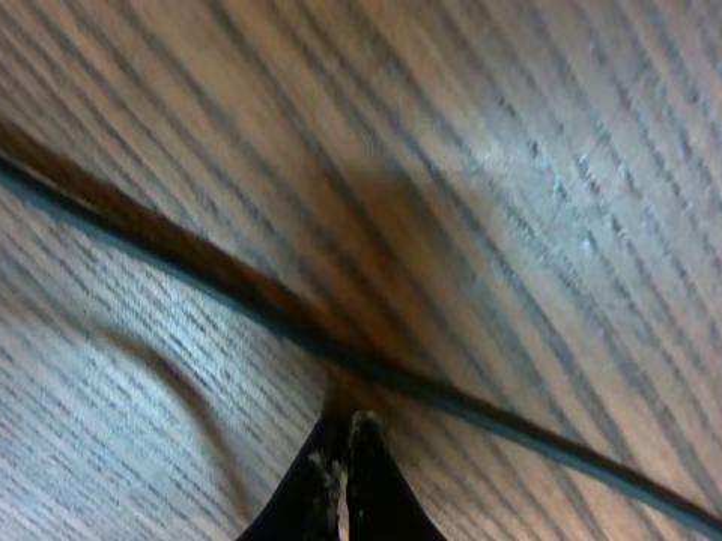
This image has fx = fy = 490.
**Question:** The spot at <24, 169> — depth?
**Answer:** 7.7 cm

**Question:** need distance the spot at <555, 229> to the spot at <570, 344>
**Answer:** 2.2 cm

**Question:** What's the z-distance of the spot at <570, 344> from the camera?
**Answer:** 8.8 cm

**Question:** Guess how far the spot at <178, 311> is from the lens.
**Answer:** 8.6 cm

**Question:** Can you tell how far the spot at <635, 450> is from the camera?
**Answer:** 9.6 cm

**Question:** Using depth, how far is the spot at <191, 244> from the spot at <178, 311>?
**Answer:** 1.3 cm

**Question:** What's the range from the camera to the spot at <295, 305>?
**Answer:** 8.5 cm

